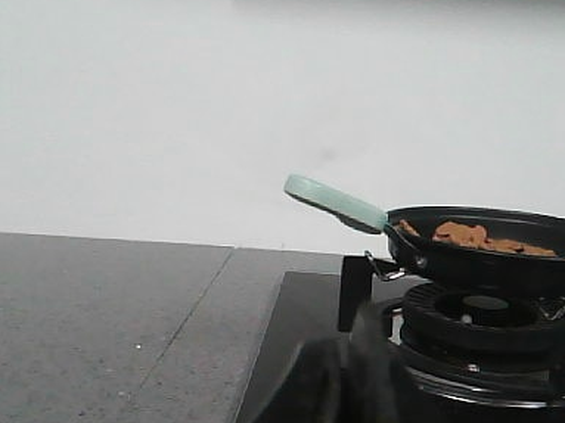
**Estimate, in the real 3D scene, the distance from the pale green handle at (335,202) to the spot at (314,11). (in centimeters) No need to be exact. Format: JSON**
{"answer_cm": 36}

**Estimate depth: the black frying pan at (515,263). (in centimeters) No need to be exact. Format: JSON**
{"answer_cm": 38}

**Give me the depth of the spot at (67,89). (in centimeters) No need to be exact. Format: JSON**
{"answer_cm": 74}

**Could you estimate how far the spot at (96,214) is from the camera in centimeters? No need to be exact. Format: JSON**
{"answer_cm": 77}

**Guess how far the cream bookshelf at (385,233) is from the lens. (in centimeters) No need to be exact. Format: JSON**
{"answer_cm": null}

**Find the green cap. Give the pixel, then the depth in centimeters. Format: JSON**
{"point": null, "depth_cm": null}

